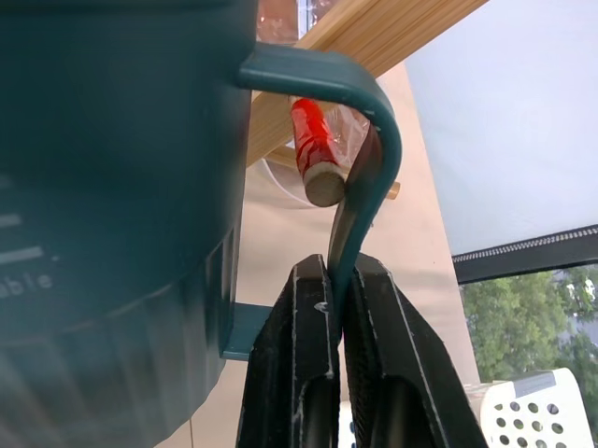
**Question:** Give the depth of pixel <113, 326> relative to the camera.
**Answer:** around 0.068m

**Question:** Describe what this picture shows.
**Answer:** A gripper with black fingers grasps the handle of a dark teal container above a pale wooden surface, with wooden bars, a red cylindrical object and clear plastic behind it, and a white perforated object and greenery at the lower right.

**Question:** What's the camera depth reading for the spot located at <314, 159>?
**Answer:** around 0.081m

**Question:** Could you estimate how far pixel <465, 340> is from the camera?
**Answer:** around 0.472m

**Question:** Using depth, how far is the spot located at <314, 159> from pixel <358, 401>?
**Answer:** around 0.050m

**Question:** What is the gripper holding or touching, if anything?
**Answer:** The gripper's black fingers are closed around the handle of a dark teal cup or pitcher.

